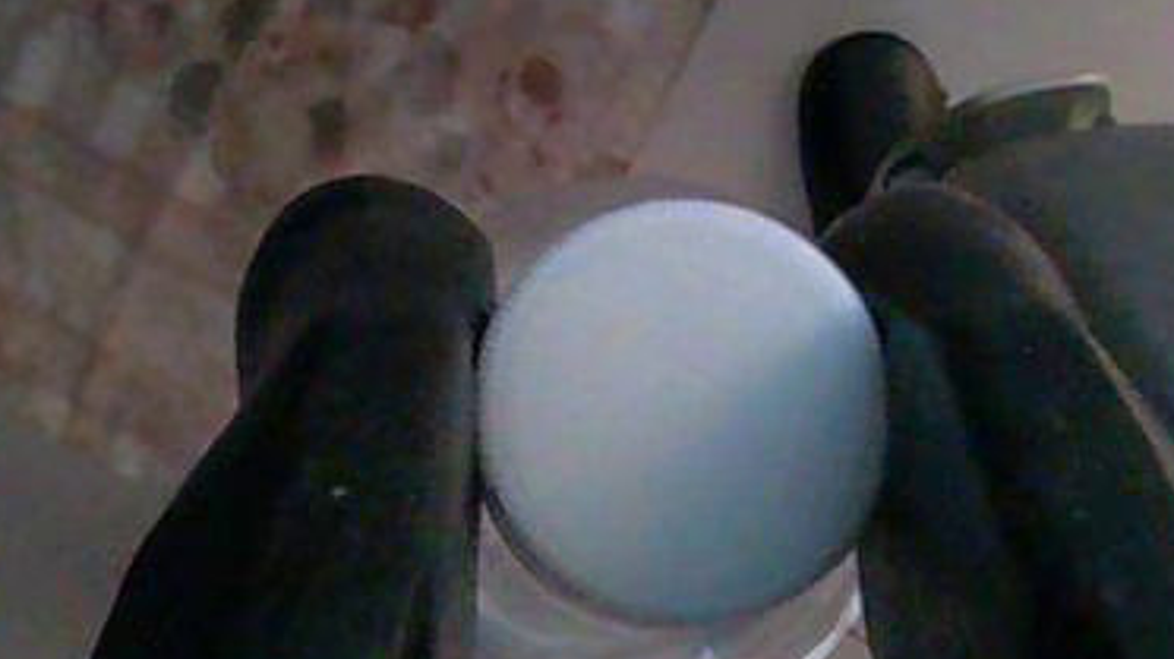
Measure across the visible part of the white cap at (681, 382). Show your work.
Real size ≈ 2.6 cm
Edges: (681, 203), (681, 622)
Size in the image = 622 − 203 = 419 px
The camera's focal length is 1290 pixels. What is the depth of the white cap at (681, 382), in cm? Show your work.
Depth = focal length × real size / size in the image = 1290 × 2.6 / 419 = 8.0 cm
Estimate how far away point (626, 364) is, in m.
0.08
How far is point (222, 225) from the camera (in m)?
0.67
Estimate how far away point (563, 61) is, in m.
0.64
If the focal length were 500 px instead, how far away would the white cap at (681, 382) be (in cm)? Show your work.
Depth = focal length × real size / size in the image = 500 × 2.6 / 419 = 3.1 cm
